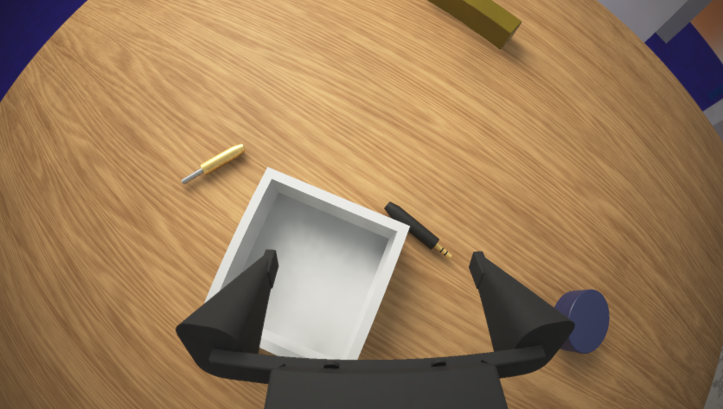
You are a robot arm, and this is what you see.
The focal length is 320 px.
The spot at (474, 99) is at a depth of 0.239 m.
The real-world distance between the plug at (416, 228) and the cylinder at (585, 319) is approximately 0.146 m.
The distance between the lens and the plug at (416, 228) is 0.196 m.
